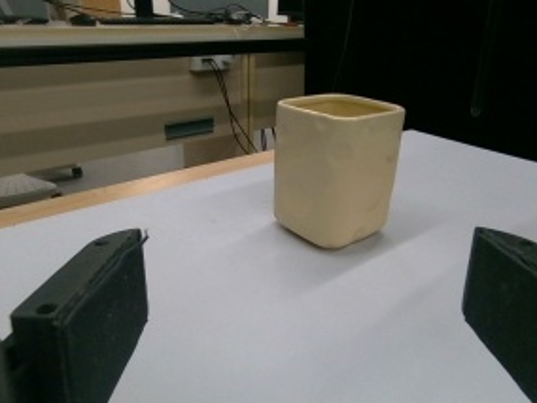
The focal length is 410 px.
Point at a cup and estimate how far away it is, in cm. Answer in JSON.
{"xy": [337, 129], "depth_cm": 28.5}
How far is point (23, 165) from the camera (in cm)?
131.9
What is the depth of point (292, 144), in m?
0.319
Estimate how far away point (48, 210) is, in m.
0.444
